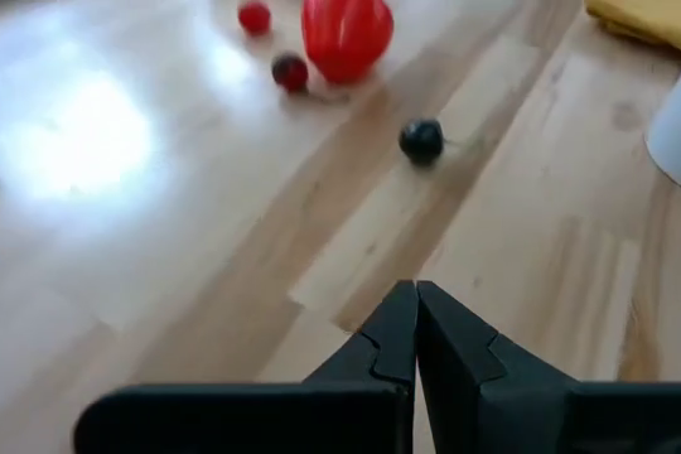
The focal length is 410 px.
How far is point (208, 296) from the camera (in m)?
0.17
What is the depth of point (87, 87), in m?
0.26
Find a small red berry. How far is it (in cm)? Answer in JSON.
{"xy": [251, 24], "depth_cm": 29.9}
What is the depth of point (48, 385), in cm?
14.6
